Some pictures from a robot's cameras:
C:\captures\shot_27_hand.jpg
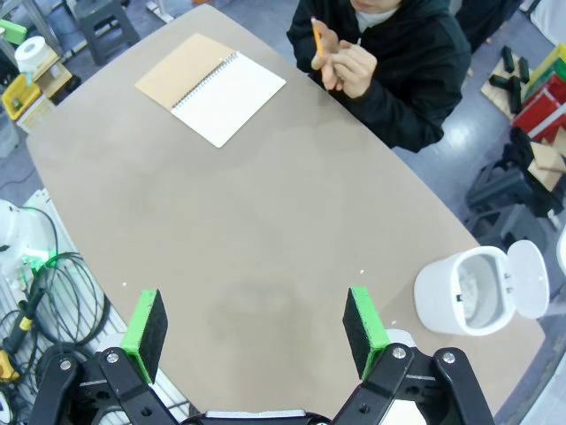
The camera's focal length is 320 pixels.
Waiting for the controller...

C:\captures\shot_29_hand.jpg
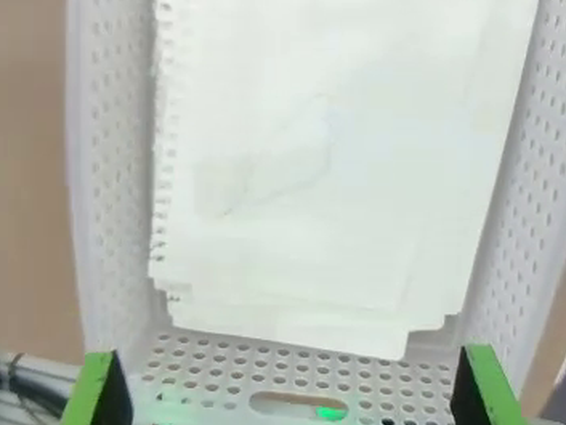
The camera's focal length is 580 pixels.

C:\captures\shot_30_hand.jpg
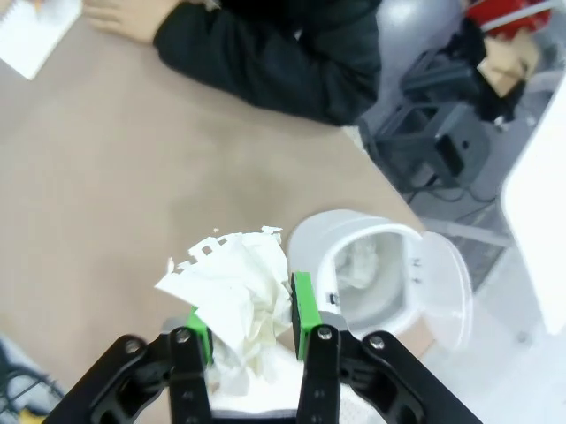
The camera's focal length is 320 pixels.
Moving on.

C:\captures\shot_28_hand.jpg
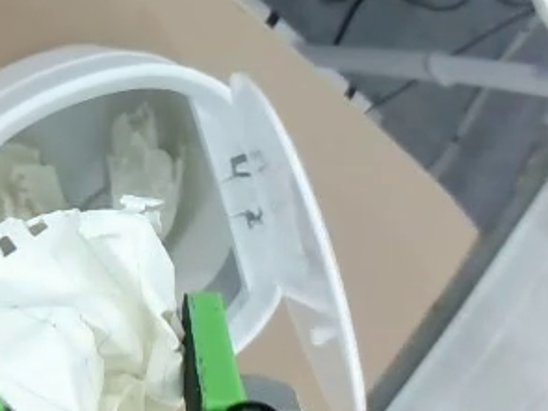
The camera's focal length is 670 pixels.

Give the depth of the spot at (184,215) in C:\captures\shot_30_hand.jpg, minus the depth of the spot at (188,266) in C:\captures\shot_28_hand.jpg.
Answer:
0.059m
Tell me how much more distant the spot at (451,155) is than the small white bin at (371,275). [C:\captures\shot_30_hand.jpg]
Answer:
~0.609m
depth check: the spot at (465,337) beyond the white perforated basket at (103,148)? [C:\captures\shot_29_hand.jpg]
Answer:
Yep
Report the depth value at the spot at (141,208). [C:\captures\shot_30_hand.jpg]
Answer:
~0.385m
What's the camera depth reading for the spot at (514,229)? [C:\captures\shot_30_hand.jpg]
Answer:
~0.558m
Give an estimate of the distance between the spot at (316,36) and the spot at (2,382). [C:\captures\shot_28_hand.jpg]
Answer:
~1.350m
